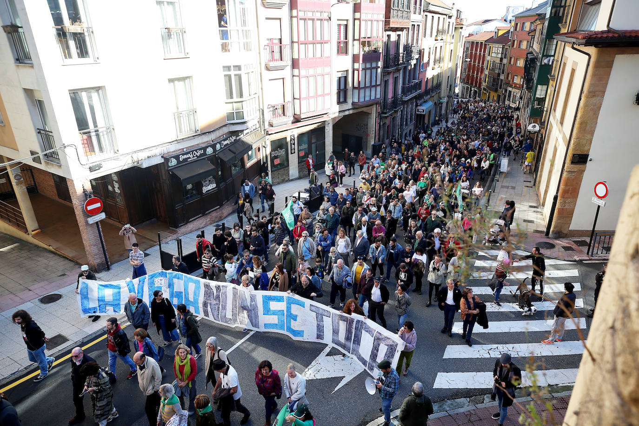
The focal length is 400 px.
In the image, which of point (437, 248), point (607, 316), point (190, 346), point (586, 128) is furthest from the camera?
point (586, 128)

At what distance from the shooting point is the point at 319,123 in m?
28.8

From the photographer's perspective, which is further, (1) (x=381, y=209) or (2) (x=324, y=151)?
(2) (x=324, y=151)

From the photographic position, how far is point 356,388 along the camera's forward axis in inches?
358

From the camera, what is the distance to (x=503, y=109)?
5662cm

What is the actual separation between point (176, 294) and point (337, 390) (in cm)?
574

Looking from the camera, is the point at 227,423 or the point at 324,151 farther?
the point at 324,151

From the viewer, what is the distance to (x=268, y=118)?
24.4 metres

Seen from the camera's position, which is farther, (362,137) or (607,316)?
(362,137)

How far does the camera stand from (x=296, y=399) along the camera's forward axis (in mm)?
7344

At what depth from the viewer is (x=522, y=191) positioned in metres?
23.5

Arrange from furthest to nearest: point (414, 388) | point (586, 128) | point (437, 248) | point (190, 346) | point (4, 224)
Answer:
point (4, 224), point (586, 128), point (437, 248), point (190, 346), point (414, 388)

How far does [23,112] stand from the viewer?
14484 mm

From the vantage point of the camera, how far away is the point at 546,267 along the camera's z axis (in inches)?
567

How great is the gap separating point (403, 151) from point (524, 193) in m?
10.3

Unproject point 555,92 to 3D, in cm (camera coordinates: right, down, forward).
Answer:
(1336, -679, 2248)

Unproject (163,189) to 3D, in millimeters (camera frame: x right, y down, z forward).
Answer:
(-6888, -1054, 17516)

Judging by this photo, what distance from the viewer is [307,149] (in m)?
28.9

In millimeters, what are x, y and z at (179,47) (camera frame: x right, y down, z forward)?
(-5902, -6959, 16750)

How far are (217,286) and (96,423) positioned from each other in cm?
415

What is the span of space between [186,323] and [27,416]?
3797mm

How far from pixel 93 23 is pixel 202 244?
838cm

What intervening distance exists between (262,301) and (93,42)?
10823mm
